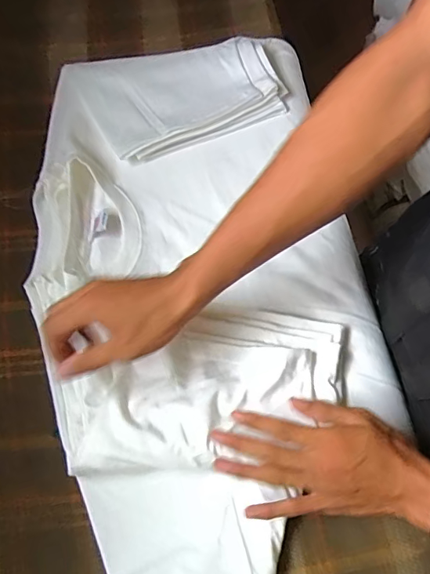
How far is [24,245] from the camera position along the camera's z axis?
2.000 feet

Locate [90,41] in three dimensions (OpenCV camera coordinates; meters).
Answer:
(-0.195, -0.385, 0.753)

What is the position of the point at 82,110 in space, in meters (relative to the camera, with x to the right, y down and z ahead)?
(-0.186, -0.249, 0.672)

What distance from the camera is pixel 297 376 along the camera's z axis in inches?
19.60

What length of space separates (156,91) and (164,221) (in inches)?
8.22

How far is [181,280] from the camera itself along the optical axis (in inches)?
16.62

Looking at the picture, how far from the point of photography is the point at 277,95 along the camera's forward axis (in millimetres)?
663

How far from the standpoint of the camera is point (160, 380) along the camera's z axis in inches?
19.58

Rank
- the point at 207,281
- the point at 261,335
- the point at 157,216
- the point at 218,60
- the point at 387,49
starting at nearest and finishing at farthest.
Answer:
the point at 387,49
the point at 207,281
the point at 261,335
the point at 157,216
the point at 218,60

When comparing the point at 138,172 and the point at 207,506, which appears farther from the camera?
the point at 138,172

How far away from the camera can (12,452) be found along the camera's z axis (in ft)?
1.64

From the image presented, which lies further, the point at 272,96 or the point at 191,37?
the point at 191,37

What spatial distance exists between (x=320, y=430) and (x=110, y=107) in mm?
518

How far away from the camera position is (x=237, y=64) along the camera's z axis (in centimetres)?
69.4

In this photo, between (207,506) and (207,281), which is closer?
(207,281)

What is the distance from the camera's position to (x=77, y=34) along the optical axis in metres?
0.82

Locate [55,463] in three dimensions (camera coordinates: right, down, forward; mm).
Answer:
(-169, 187, 497)

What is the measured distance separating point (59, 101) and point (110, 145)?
4.88 inches

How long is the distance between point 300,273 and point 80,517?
1.169 ft

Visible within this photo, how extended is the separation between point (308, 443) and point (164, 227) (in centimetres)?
32.4

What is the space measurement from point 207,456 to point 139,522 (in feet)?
0.33

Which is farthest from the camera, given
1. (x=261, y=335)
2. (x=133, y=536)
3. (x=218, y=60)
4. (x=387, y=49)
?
(x=218, y=60)

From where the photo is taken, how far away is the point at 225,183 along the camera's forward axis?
2.117ft
